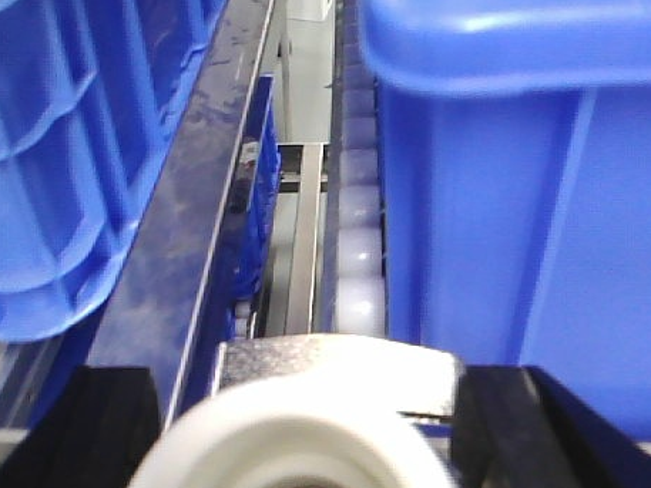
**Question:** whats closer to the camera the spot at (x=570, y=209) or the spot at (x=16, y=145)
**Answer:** spot at (x=570, y=209)

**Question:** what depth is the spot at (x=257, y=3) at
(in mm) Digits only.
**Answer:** 513

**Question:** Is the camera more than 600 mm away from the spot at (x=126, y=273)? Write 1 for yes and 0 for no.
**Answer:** 0

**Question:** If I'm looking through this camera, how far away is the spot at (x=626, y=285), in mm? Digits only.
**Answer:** 212

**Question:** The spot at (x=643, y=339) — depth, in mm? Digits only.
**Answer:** 228

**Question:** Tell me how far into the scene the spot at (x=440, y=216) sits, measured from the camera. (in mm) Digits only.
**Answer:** 196

